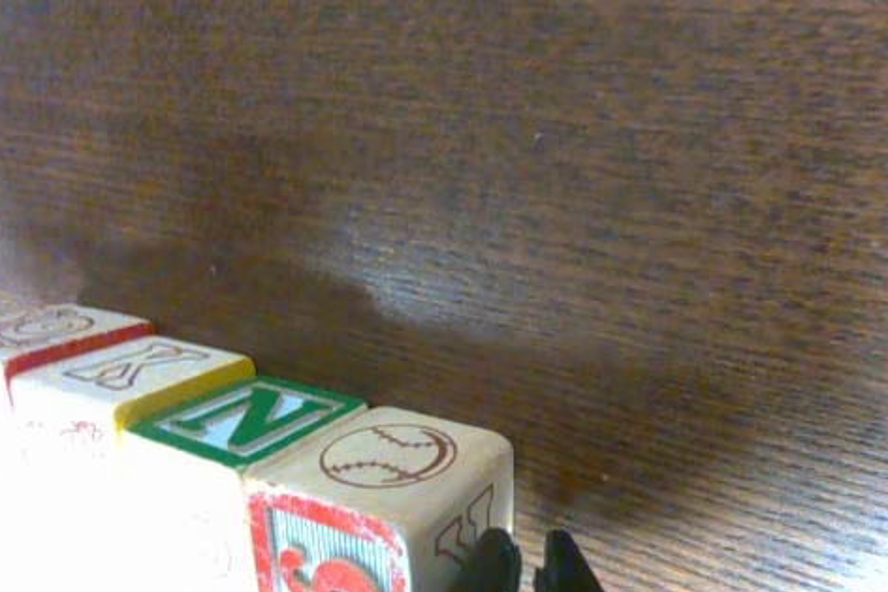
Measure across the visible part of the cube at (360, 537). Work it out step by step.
Physical size: about 3.2 cm
Endpoints: (253, 537), (476, 537)
Size in the image = 476 - 253 = 223 px
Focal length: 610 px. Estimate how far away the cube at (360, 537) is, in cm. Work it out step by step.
Depth = focal length * physical size / size in the image = 610 * 3.2 / 223 = 8.8 cm
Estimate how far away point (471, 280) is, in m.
0.099
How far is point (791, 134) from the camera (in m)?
0.074
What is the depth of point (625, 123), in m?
0.082
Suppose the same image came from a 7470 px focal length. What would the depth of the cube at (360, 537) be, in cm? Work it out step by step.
Depth = focal length * physical size / size in the image = 7470 * 3.2 / 223 = 107.2 cm
